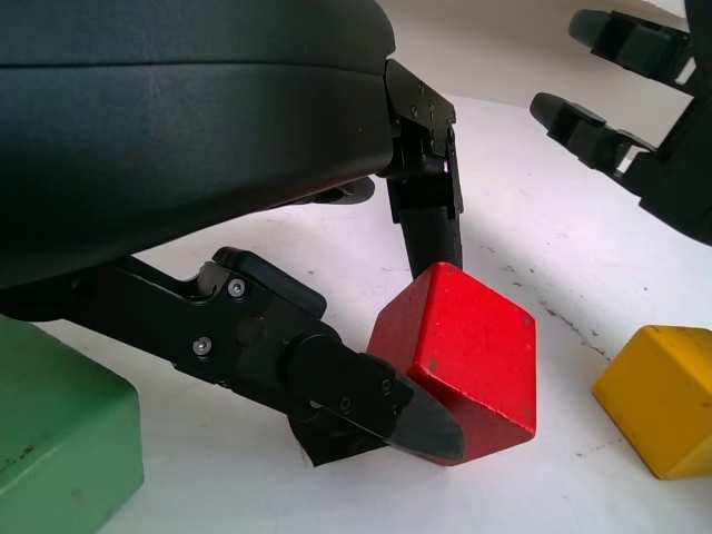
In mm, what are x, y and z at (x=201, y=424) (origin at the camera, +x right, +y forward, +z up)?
(-54, 153, -57)

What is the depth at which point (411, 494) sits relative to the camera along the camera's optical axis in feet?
0.50

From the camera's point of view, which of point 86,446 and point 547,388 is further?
point 547,388

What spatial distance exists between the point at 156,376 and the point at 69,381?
74mm

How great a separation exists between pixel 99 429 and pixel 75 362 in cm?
1.7

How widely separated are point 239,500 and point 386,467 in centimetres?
5.2

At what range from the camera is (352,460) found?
0.16m

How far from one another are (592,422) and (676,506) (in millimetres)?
41

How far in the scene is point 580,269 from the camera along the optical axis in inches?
12.83

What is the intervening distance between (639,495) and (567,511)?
38 millimetres

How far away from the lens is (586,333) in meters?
0.26

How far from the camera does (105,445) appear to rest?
9.6 centimetres

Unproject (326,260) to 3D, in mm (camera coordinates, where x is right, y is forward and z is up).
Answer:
(-17, 256, 1)

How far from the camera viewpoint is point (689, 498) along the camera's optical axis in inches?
7.14

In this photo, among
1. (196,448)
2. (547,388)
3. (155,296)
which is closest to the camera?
(155,296)

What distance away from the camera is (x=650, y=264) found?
0.36 meters

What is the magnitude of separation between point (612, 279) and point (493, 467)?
220mm

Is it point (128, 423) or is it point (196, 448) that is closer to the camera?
point (128, 423)

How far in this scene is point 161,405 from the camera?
0.15 metres

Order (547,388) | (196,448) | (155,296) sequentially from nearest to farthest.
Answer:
(155,296) < (196,448) < (547,388)

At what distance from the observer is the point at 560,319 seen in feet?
0.87

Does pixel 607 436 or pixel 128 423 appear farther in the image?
pixel 607 436

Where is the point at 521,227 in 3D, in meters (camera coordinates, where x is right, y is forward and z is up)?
(0.136, 0.359, 0.029)
